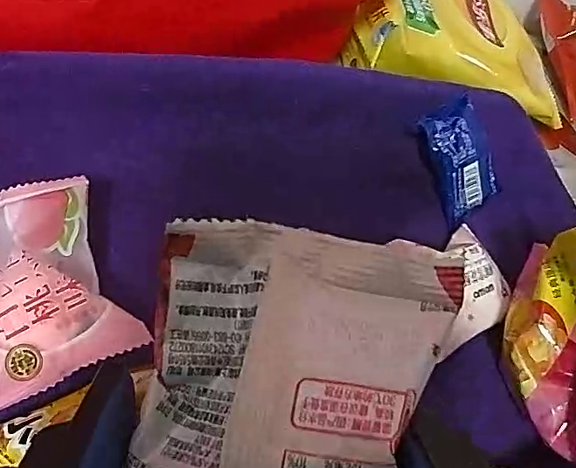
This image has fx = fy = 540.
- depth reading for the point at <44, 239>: 0.159 m
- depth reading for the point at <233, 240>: 0.118 m
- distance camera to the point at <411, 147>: 0.266 m
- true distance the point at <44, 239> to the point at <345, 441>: 0.115 m
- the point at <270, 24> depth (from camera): 0.225 m
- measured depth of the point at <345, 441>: 0.094 m
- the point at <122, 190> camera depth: 0.199 m
